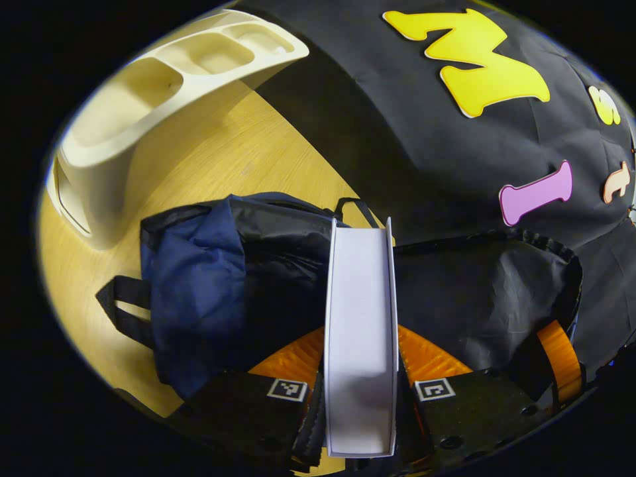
1. Checking: how far is the surface at [205, 189] from the surface at [211, 160]?
A) 2.6 cm
B) 0.7 cm
C) 5.2 cm
D) 1.3 cm
C
2. Give me the range from the camera to the surface at [205, 189].
A) 22.9 cm
B) 42.6 cm
C) 12.3 cm
A
3. distance camera the surface at [538, 217]
A) 5.3 cm
B) 18.1 cm
C) 33.3 cm
D) 9.8 cm
C
